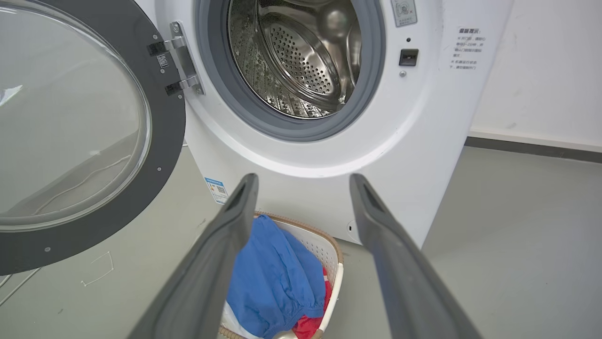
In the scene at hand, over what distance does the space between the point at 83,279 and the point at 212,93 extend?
65.6cm

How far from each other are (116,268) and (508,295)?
3.319ft

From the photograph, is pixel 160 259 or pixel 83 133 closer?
pixel 83 133

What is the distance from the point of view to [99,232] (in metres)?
0.434

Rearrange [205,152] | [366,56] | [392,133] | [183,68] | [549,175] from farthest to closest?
[549,175]
[205,152]
[183,68]
[392,133]
[366,56]

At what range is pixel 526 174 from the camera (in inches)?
29.96

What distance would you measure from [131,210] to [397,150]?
52.8cm

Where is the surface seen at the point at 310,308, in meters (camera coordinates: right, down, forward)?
(0.021, 0.267, 0.434)

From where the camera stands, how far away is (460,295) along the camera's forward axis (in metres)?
0.509

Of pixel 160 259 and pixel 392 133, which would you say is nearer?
pixel 392 133

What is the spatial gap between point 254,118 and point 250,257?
0.295 meters

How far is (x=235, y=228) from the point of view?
0.269 ft

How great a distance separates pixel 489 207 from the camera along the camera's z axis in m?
0.682

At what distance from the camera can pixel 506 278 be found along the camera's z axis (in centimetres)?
52.3

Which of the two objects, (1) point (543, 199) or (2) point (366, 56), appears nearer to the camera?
(2) point (366, 56)

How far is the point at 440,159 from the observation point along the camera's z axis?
367 mm

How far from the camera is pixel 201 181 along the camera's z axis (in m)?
0.921

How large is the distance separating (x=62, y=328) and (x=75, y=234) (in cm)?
36.3

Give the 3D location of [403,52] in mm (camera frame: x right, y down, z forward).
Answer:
(142, -156, 312)

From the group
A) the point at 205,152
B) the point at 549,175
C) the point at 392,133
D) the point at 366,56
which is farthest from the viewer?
the point at 549,175

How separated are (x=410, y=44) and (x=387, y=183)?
0.235 meters

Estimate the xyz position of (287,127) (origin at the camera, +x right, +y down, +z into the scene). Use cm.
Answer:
(-2.4, -8.3, 48.6)

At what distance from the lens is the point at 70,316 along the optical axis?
556mm
